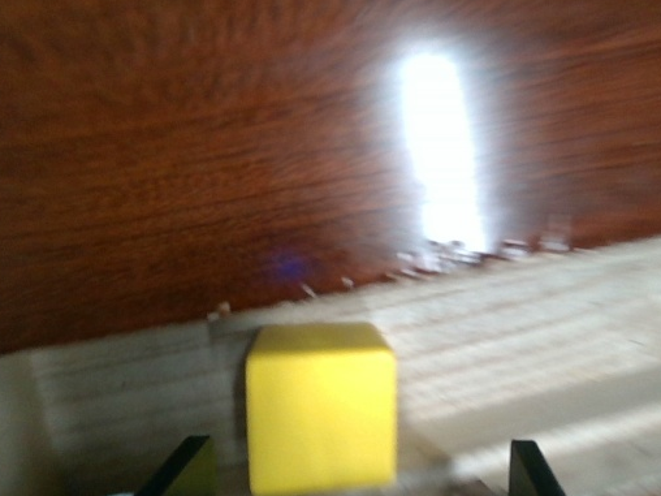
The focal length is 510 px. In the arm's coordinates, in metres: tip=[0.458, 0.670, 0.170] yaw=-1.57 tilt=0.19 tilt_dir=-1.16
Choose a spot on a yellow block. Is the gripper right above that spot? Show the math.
Yellow block: at (320, 378)
Spot straight below the gripper: (364, 444)
Error right in the image: about -0.014 m
Error up in the image: about 0.024 m
Image right, in the arm's axes = (cos(yaw), sin(yaw)) = (cos(-1.57), sin(-1.57)) = (0.001, -1.000)
Image up, in the arm's axes = (-sin(yaw), cos(yaw)) = (1.000, 0.001)
Move = error right * image right + error up * image up = -0.014 * (0.001, -1.000) + 0.024 * (1.000, 0.001) = (0.024, 0.014) m
New position = tip + move = (0.458, 0.670) + (0.024, 0.014) = (0.482, 0.684) m
Distance to move = sqrt(0.024^2 + 0.014^2) = 0.028 m
Lined up (within 0.02 m)? 0.028 >= 0.02, so no
